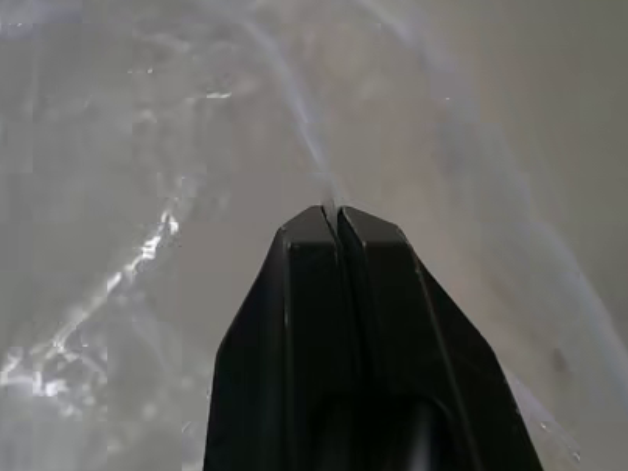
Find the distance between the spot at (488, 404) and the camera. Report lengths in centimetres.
The camera is 6.6 cm from the spot at (488, 404).
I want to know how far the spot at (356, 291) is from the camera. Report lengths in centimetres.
Its depth is about 7.2 cm.
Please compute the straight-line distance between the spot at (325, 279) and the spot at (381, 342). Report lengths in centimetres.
They're about 1.1 cm apart.
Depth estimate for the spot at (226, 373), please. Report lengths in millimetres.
The depth is 67 mm.
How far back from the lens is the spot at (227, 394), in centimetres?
Roughly 6.6 cm from the viewpoint.
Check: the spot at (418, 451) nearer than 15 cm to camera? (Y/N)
Y
